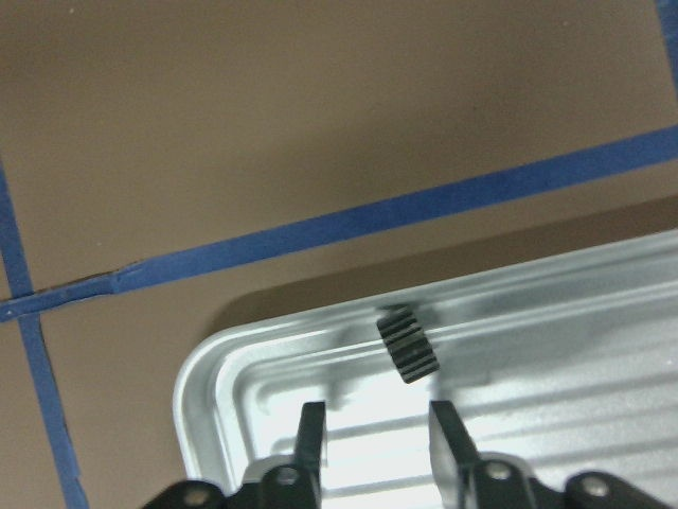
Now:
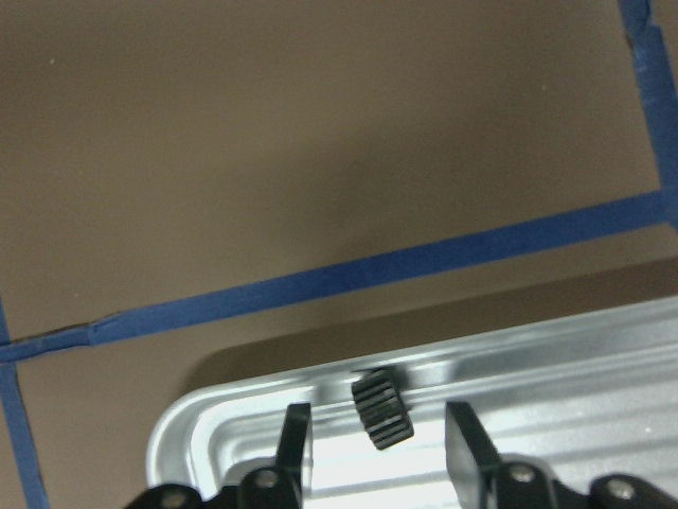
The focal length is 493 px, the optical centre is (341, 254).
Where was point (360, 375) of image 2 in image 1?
[386, 312]
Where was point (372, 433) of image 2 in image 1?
[399, 365]
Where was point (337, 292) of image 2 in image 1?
[359, 234]
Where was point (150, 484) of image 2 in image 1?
[177, 426]
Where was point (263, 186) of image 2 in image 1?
[284, 130]
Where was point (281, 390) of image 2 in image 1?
[306, 329]
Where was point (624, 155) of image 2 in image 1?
[646, 90]
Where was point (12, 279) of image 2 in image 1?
[34, 230]
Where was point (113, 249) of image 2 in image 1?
[136, 197]
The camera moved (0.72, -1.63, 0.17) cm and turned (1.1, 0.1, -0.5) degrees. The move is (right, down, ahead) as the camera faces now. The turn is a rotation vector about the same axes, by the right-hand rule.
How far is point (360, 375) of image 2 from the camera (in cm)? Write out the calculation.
In image 1: (386, 312)
Lens distortion: small
With the camera's turn undone = (386, 312) rotated by (-1.1, -0.1, 0.5) degrees = (385, 322)
Parallax in y = 322 − 375 = -53 px
Pixels from centre = 322 − 254 = 68 px
Depth = (focal length × move down − pixels from centre × move ahead) ÷ parallax = (493 × (-1.63) − 68 × 0.17) ÷ (-53) = (-803.59 − 11.56) ÷ (-53) = -815.15 ÷ (-53) = 15.4 cm
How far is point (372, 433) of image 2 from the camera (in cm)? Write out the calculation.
In image 1: (399, 365)
Lens distortion: small
With the camera's turn undone = (399, 365) rotated by (-1.1, -0.1, 0.5) degrees = (397, 375)
Parallax in y = 375 − 433 = -58 px
Pixels from centre = 375 − 254 = 121 px
Depth = (focal length × move down − pixels from centre × move ahead) ÷ parallax = (493 × (-1.63) − 121 × 0.17) ÷ (-58) = (-803.59 − 20.57) ÷ (-58) = -824.16 ÷ (-58) = 14.2 cm
